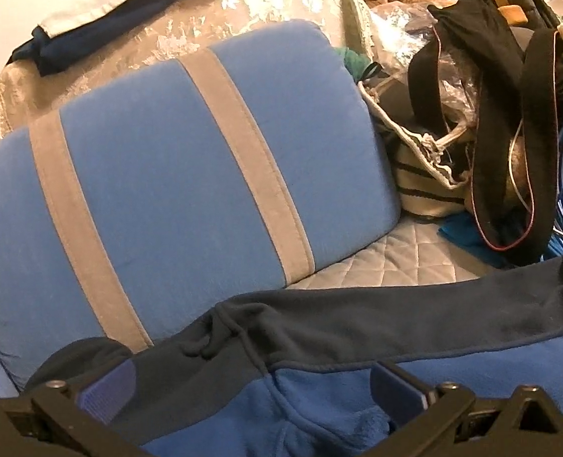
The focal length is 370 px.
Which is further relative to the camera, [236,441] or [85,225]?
[85,225]

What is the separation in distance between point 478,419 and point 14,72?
0.62 metres

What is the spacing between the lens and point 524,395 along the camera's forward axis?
7.3cm

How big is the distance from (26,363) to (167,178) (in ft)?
0.91

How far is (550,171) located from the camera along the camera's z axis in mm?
346

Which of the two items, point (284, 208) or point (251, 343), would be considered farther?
point (284, 208)

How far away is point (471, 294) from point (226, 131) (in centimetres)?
31.2

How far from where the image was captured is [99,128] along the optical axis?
14.69 inches

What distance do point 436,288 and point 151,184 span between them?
31.4cm

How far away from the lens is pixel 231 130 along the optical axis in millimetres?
413

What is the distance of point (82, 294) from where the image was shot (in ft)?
1.18

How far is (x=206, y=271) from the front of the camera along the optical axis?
0.41 meters

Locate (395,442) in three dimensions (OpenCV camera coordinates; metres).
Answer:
(0.023, 0.041, 0.062)

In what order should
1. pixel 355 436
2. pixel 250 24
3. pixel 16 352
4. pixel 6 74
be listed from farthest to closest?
pixel 250 24 > pixel 6 74 > pixel 16 352 > pixel 355 436

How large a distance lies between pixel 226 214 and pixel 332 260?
14.9cm

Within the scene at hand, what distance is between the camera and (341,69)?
467 mm

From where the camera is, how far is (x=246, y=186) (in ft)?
1.37

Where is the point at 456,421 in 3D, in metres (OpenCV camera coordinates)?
(0.041, 0.042, 0.069)

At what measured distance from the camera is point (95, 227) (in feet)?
1.20

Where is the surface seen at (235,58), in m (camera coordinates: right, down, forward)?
(-0.054, -0.214, 0.426)

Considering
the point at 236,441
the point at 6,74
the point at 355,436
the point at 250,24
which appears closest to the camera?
the point at 355,436

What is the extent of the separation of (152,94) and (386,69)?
0.32 metres

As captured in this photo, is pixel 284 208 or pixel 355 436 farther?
pixel 284 208
